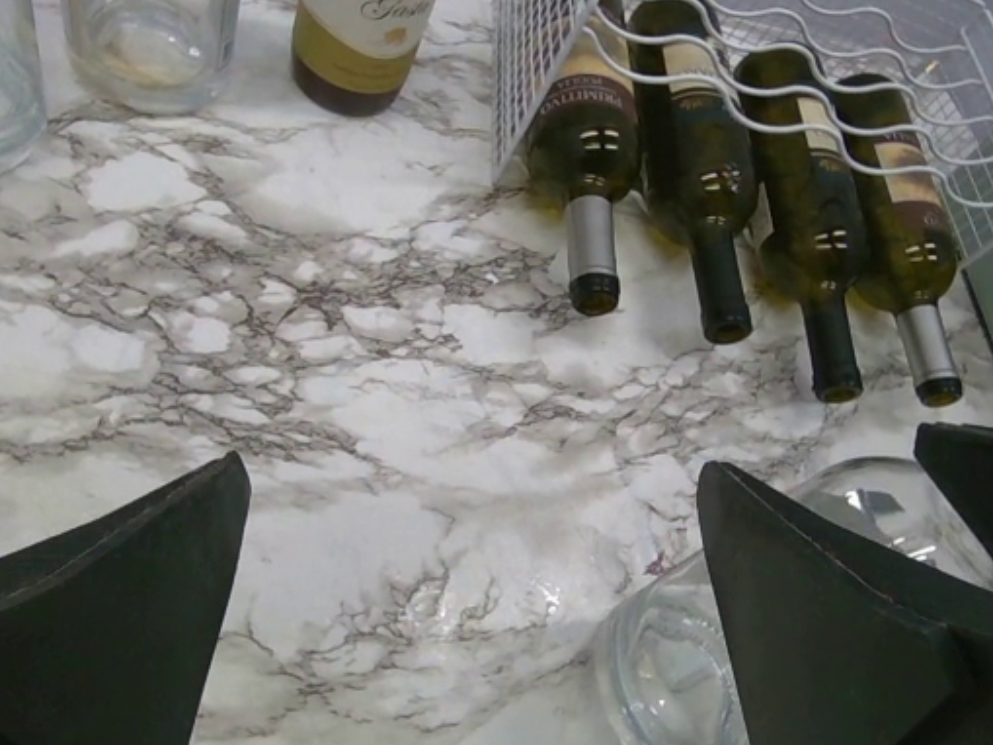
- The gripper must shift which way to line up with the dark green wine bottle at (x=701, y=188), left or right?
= right
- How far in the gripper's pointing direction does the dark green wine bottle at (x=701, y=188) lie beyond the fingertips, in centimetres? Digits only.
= 32.9
